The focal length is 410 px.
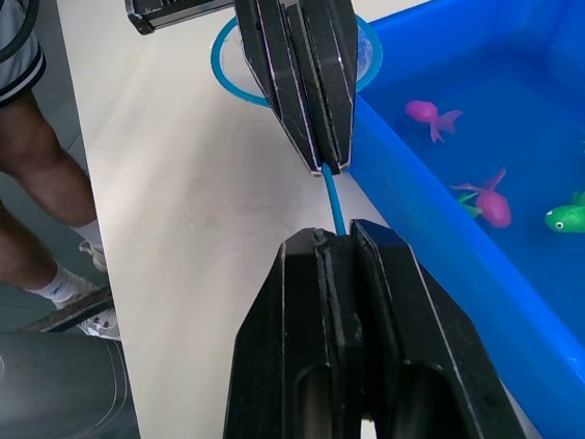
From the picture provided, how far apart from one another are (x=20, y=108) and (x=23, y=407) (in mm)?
628

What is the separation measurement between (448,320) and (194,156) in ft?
0.981

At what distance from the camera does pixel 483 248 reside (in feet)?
0.532

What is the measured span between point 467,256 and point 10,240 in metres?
0.910

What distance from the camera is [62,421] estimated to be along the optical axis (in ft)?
1.120

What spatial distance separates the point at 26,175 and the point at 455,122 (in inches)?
34.09

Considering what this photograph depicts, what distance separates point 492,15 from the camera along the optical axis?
27.8 centimetres

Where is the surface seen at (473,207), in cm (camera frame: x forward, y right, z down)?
(22.8, 10.4, -0.7)

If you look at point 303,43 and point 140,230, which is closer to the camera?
point 303,43

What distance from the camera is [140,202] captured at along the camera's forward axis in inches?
12.27

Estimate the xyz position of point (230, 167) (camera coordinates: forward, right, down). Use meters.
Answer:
(0.319, -0.048, -0.040)

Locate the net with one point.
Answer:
[242, 71]

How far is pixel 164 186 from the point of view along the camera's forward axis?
12.57 inches

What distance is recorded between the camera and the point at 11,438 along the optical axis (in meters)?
0.315

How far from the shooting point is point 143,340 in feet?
0.801

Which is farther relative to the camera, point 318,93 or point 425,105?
point 425,105

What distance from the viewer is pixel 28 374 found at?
0.322 meters

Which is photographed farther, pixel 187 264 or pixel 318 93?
pixel 187 264
